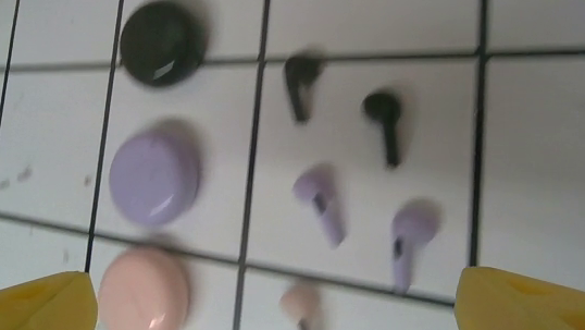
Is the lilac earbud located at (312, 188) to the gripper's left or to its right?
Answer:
right
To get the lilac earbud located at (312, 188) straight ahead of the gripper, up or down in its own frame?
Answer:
down
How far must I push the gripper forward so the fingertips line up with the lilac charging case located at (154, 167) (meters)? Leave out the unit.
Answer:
0.114
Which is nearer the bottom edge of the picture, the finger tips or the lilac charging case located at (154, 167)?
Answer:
the finger tips
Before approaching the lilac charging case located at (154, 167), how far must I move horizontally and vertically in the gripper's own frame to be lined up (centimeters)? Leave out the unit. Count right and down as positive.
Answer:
-5.7, 3.7
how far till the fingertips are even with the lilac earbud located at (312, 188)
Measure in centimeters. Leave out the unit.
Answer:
9.0
